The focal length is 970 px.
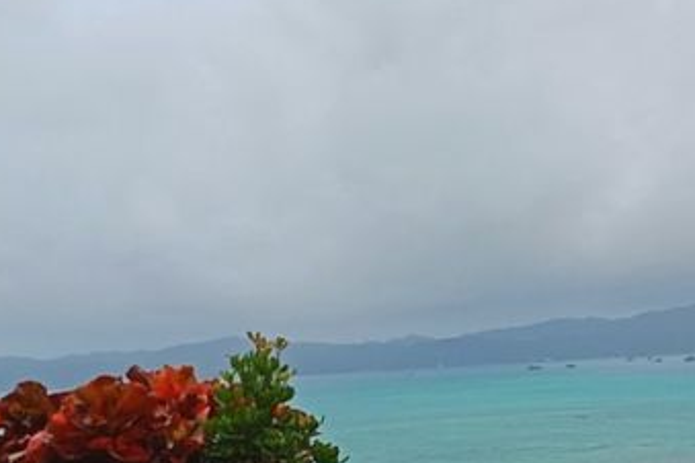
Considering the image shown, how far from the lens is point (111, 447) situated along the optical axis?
411cm

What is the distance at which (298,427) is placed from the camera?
4.12 m

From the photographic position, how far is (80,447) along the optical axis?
415cm

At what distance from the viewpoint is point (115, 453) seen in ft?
13.4

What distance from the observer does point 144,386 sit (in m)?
4.40

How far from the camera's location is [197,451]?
4234 millimetres

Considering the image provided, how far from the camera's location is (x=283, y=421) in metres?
4.14
